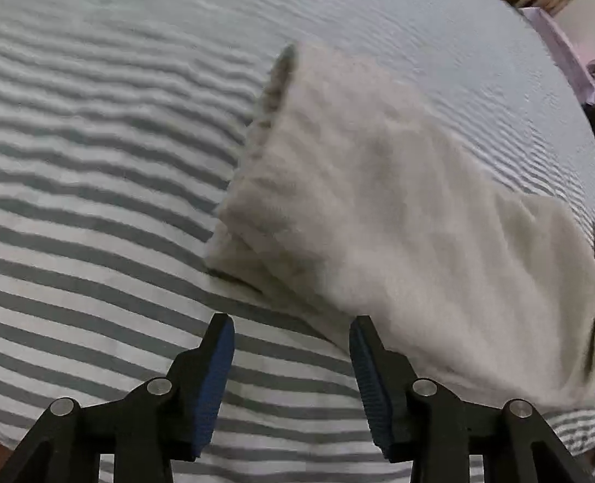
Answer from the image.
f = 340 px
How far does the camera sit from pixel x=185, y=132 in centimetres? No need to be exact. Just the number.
19
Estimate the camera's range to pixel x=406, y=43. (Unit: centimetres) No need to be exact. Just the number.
34
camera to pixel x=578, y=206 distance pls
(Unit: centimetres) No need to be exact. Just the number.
43
